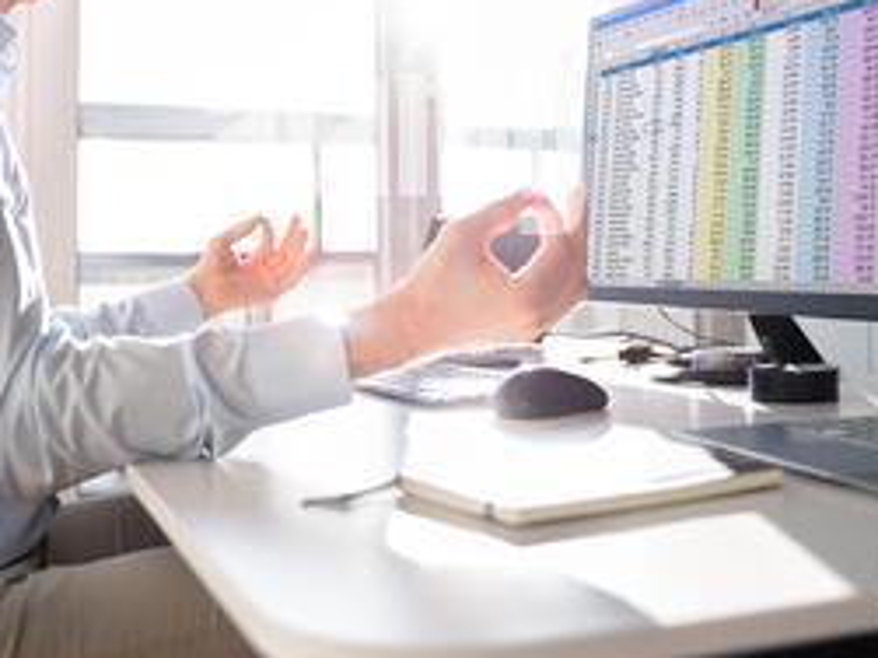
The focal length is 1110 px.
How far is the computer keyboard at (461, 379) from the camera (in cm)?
136.5
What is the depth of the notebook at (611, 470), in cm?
72.9
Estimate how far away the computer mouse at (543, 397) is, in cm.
105.7
